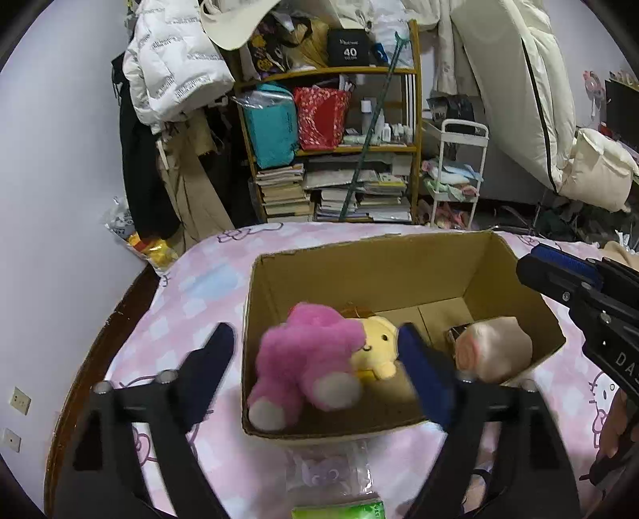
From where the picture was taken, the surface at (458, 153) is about 936 mm away.
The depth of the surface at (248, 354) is 144 mm.
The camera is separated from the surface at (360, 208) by 1070 mm.
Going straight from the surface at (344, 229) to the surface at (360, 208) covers 661 mm.
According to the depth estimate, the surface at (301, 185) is 995 mm from the camera.
